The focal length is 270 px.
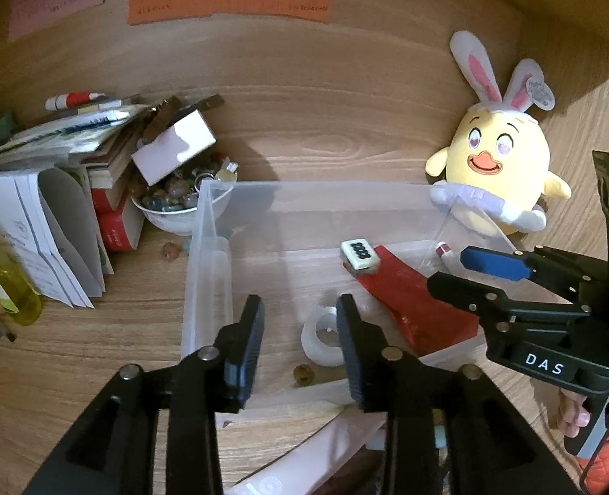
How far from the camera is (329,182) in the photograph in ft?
0.71

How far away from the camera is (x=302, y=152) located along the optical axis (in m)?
0.32

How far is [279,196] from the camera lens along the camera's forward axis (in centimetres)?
21.5

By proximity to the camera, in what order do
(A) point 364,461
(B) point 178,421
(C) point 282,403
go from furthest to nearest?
(A) point 364,461 → (C) point 282,403 → (B) point 178,421

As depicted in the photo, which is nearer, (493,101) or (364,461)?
(364,461)

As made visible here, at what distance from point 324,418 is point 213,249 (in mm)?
145

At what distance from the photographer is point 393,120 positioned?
12.30 inches

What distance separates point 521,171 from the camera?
231mm

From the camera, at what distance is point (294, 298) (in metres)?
0.22

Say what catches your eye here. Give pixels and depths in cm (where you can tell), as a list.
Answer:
- small box [174,149]: 19.9 cm
- white tape roll [323,337]: 18.1 cm
- red packet [415,298]: 21.0 cm
- white mahjong tile [361,255]: 23.9 cm
- clear plastic bin [207,285]

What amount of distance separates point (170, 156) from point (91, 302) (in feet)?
0.49

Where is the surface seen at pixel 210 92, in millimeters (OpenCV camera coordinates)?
(-98, -162, 236)

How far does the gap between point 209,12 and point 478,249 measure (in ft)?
1.05

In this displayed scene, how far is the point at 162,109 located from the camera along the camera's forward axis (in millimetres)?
179

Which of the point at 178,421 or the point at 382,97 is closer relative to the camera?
the point at 178,421

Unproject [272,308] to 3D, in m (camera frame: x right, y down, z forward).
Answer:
(-0.026, 0.050, 0.214)

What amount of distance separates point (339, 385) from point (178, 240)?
216 millimetres

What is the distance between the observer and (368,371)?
7.5 cm
